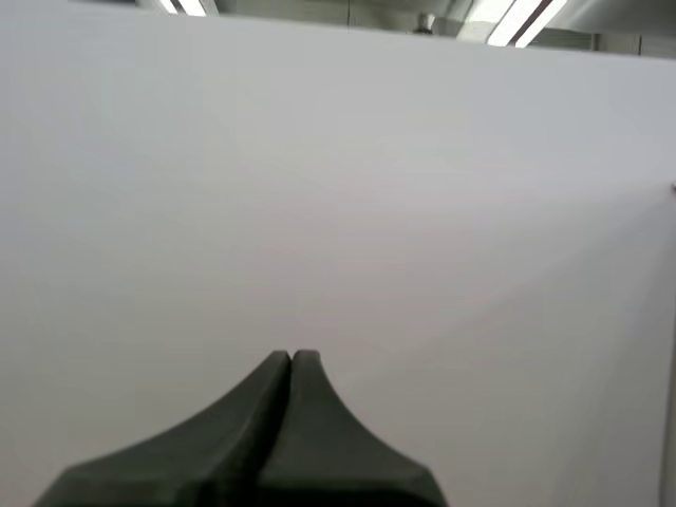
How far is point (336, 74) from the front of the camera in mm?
519

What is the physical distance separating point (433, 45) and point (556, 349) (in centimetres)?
41.7

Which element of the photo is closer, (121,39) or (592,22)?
(121,39)

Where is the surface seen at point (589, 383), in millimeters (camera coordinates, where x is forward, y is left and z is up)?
(510, -313, -159)

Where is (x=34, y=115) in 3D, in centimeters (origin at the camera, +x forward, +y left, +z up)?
(50.8, 38.4, 17.8)

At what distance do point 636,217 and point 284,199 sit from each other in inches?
17.61

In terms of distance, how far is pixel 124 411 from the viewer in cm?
50.5

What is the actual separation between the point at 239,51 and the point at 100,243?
298mm

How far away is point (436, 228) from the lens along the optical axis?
0.513m

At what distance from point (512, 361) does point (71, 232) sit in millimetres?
574

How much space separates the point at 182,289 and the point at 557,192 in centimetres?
48.8

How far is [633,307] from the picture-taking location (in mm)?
512

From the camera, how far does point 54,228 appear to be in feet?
1.660

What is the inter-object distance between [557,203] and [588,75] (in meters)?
0.174

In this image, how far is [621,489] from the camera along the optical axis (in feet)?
1.665

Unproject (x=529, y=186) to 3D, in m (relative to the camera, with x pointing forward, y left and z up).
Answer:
(0.517, -0.240, 0.091)

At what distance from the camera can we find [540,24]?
2.005 metres

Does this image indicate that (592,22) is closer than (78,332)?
No

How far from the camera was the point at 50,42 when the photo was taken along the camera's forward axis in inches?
20.11

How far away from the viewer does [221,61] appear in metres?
0.516
